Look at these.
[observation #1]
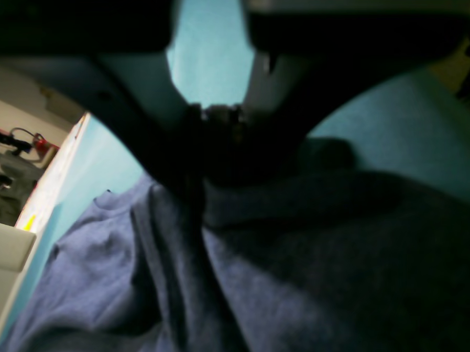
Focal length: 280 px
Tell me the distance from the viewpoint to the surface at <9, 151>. 148.1 centimetres
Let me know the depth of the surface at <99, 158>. 47.6 centimetres
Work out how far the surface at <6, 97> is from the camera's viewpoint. 301.3 centimetres
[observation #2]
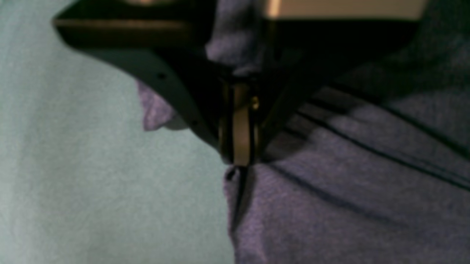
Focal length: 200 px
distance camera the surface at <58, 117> 14.3 centimetres
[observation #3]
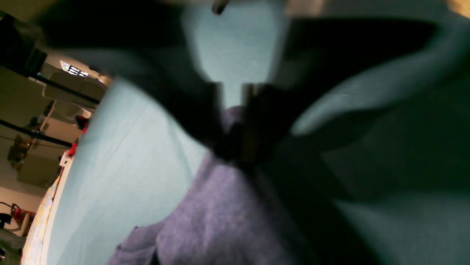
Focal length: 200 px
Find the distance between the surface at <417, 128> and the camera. 8.0 centimetres
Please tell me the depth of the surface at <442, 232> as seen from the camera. 6.4 centimetres
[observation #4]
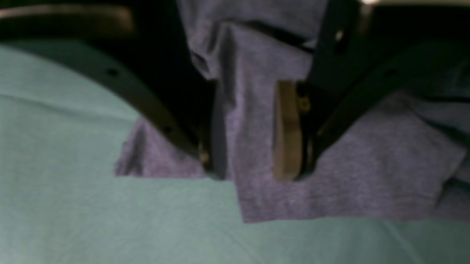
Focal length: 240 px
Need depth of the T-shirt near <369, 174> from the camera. 18.8 centimetres
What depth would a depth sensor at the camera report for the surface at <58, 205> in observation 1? 59.5 centimetres
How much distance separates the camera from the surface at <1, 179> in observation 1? 140.8 centimetres
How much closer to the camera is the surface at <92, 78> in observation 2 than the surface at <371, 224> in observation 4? 7.6 centimetres
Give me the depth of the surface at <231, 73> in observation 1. 22.1 centimetres
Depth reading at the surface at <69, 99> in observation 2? 14.2 centimetres
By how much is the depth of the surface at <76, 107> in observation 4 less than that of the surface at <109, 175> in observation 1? 13.5 centimetres
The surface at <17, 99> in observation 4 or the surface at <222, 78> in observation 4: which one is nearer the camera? The surface at <222, 78> in observation 4
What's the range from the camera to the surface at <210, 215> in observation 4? 23.1 centimetres
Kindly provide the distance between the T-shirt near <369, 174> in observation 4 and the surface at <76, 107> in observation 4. 26.1 centimetres
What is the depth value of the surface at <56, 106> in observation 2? 14.4 centimetres
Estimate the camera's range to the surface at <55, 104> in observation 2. 14.4 centimetres
